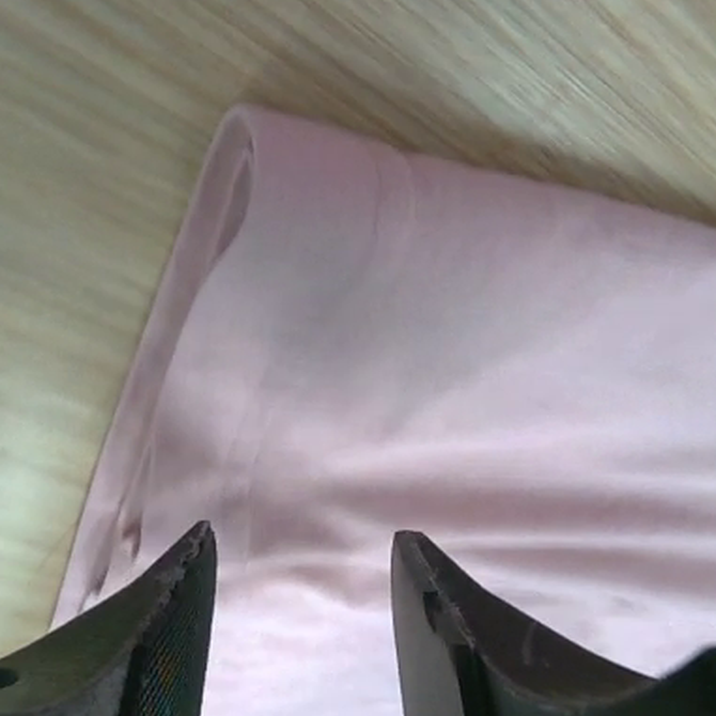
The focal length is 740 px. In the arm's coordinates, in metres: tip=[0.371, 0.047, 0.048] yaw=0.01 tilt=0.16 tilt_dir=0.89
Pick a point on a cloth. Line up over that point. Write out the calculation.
Cloth: pixel (651, 418)
Where the gripper would land: (293, 425)
Offset right in the picture ≈ 0.088 m
Offset up in the picture ≈ -0.003 m
Picture right, in the arm's axes = (cos(yaw), sin(yaw)) = (cos(0.01), sin(0.01)) = (1.000, 0.010)
Picture up, in the arm's axes = (-sin(yaw), cos(yaw)) = (-0.010, 1.000)
Move = offset right * picture right + offset up * picture up = 0.088 * (1.000, 0.010) + (-0.003) * (-0.010, 1.000) = (0.088, -0.002) m
Target = tip + move = (0.371, 0.047) + (0.088, -0.002) = (0.459, 0.045) m
Length of the move = sqrt(0.088^2 + (-0.002)^2) = 0.088 m
Lined up before the move (within 0.02 m)? 0.088 >= 0.02, so no
